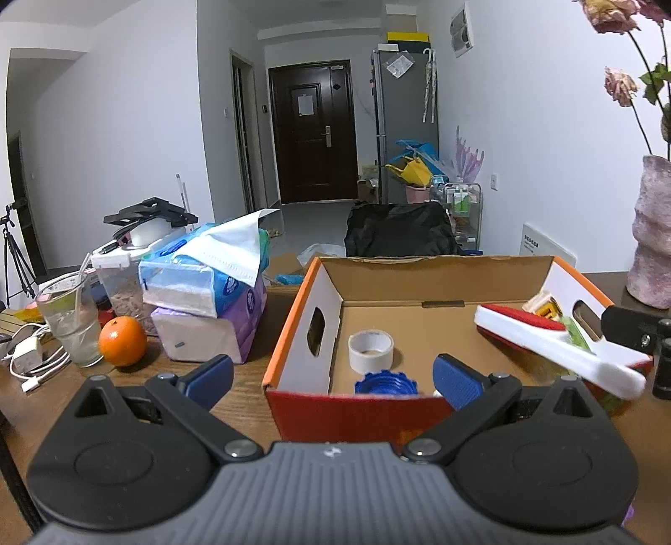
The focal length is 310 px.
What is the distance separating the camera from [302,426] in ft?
0.662

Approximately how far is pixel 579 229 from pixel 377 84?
2.273 metres

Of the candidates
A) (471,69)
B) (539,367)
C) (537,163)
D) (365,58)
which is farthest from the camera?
(365,58)

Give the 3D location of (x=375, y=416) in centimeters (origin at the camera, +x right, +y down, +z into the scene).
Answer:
(2.6, 8.8, 18.8)

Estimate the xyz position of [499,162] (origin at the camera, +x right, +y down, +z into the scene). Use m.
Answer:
(0.905, -0.641, 1.468)

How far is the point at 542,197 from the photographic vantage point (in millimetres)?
1089

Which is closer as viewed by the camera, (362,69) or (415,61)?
(415,61)

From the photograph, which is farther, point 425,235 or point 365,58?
point 365,58

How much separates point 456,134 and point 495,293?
2155 mm

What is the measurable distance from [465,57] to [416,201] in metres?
1.258

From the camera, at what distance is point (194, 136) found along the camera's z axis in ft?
7.268

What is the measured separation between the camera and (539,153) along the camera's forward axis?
1051 mm

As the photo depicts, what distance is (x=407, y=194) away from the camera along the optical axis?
263.4 cm

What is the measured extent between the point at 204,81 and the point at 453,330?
279.1cm

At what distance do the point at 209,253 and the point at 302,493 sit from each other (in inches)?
11.37

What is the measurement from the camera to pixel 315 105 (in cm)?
404.8

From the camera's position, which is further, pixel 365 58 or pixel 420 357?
pixel 365 58

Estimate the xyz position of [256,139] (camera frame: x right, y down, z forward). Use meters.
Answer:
(-0.979, -1.767, 3.597)

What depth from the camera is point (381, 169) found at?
9.241ft

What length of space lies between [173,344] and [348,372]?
0.195 meters

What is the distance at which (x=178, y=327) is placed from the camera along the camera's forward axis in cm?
30.3

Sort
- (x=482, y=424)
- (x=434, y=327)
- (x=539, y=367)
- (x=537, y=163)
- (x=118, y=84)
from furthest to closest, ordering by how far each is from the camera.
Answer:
(x=118, y=84), (x=537, y=163), (x=434, y=327), (x=539, y=367), (x=482, y=424)

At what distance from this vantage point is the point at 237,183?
3.089m
